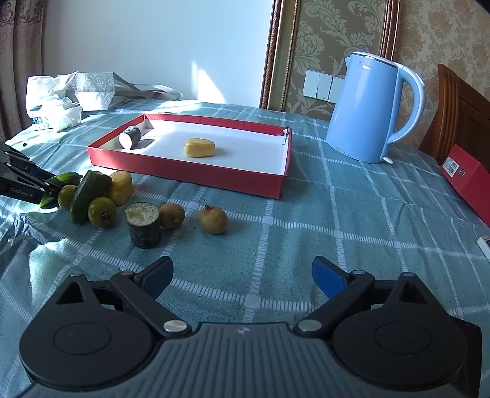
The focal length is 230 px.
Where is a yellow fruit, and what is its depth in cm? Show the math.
Pixel: (213, 220)
Opposite edges: (199, 216), (227, 223)
Size in the image = √((227 − 199)² + (223 − 216)²) = 29 px
Physical size ≈ 3.0 cm
Distance = focal length × physical size ÷ size in the image = 230 × 3.0 ÷ 29 = 23.8 cm
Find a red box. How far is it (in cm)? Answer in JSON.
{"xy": [193, 170], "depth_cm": 28.8}
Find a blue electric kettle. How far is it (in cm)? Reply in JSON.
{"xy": [363, 122], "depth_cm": 40.5}
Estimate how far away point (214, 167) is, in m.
0.278
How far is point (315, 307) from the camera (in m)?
0.178
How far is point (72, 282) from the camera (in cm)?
6.9
